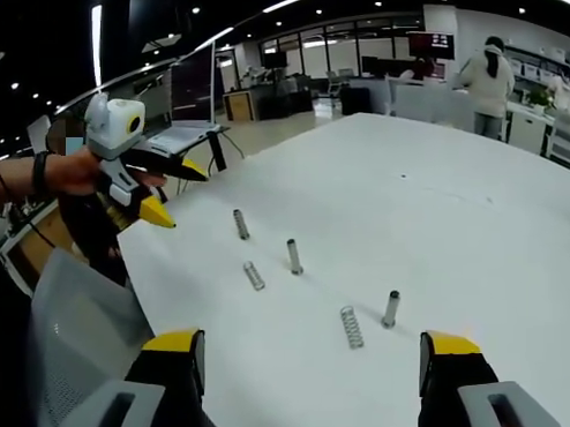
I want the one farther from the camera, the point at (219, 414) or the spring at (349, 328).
the spring at (349, 328)
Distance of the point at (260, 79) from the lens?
501.8 cm
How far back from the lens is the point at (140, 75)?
467.3 cm
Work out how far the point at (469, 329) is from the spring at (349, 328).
15.2 cm
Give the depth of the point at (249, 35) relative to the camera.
514.7 cm
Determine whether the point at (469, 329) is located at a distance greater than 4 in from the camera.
yes
